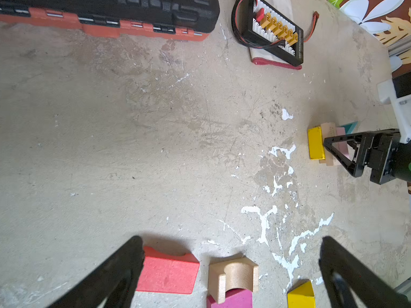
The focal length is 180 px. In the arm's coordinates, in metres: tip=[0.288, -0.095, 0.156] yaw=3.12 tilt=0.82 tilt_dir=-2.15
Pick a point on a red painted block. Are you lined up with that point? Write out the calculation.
Red painted block: pixel (167, 273)
Where the gripper would land if lowered vertically: (169, 213)
Gap right in the image ≈ -0.004 m
Gap up in the image ≈ -0.052 m
Image right, in the arm's axes = (cos(yaw), sin(yaw)) = (cos(3.12), sin(3.12)) = (-1.000, 0.022)
Image up, in the arm's axes = (-sin(yaw), cos(yaw)) = (-0.022, -1.000)
Move = gap right · image right + gap up · image up = -0.004 · (-1.000, 0.022) + (-0.052) · (-0.022, -1.000) = (0.005, 0.052) m
Target = tip + move = (0.288, -0.095) + (0.005, 0.052) = (0.293, -0.043) m
Length of the move = √(0.005² + 0.052²) = 0.052 m
Lined up (within 0.02 m)? 0.052 ≥ 0.02, so no
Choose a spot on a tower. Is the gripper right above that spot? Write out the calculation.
Tower: pixel (316, 143)
Where the gripper would land if lowered vertically: (169, 213)
Gap right in the image ≈ 0.263 m
Gap up in the image ≈ 0.106 m
Image right, in the arm's axes = (cos(yaw), sin(yaw)) = (cos(3.12), sin(3.12)) = (-1.000, 0.022)
Image up, in the arm's axes = (-sin(yaw), cos(yaw)) = (-0.022, -1.000)
Move = gap right · image right + gap up · image up = 0.263 · (-1.000, 0.022) + 0.106 · (-0.022, -1.000) = (-0.265, -0.100) m
Target = tip + move = (0.288, -0.095) + (-0.265, -0.100) = (0.023, -0.195) m
Length of the move = √((-0.265)² + (-0.100)²) = 0.283 m
Lined up (within 0.02 m)? 0.283 ≥ 0.02, so no
